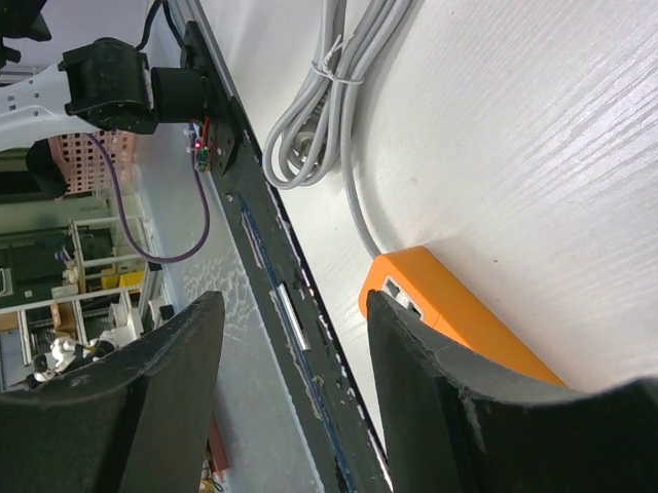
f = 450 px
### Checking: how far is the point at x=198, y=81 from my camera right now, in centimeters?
49.7 cm

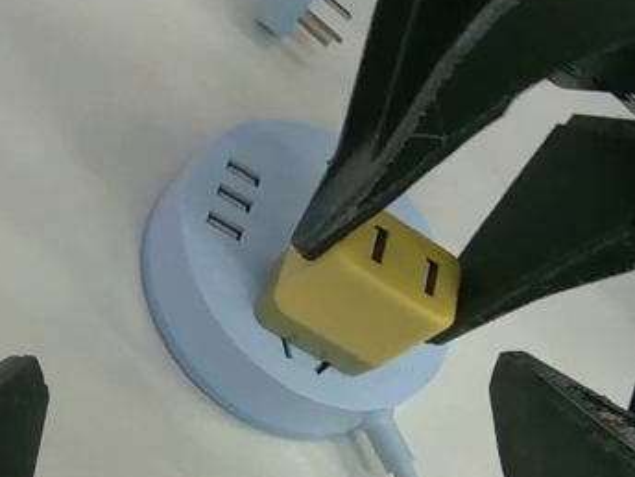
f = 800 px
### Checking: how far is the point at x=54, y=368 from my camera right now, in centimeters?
22.4 cm

